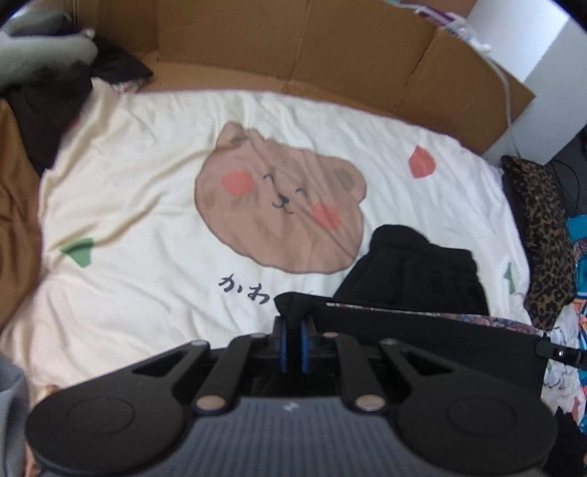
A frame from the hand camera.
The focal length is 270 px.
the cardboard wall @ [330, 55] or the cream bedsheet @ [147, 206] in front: cream bedsheet
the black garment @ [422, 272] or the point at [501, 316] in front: black garment @ [422, 272]
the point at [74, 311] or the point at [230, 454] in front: point at [230, 454]
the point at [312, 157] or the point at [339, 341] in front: point at [339, 341]
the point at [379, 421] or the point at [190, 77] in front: point at [379, 421]
